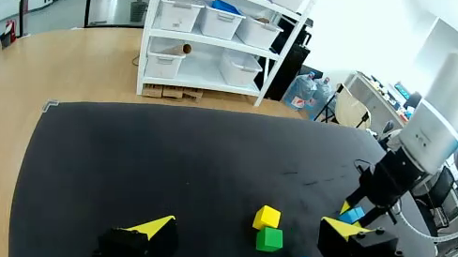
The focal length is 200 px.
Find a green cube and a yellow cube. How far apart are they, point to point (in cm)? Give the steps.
Green cube: pixel (270, 236), depth ~ 26.7 cm
Yellow cube: pixel (267, 218), depth ~ 28.7 cm
Gap in the image plane ~ 2.4 cm
Depth gap = 28.7 - 26.7 = 2.0 cm
Distance = sqrt(gap in the image plane**2 + depth gap**2) = sqrt(2.4**2 + 2.0**2) = 3.1 cm
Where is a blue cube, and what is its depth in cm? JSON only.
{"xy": [354, 214], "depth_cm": 36.5}
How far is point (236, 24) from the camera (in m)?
1.251
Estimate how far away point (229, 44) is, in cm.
135.2
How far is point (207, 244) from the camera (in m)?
0.252
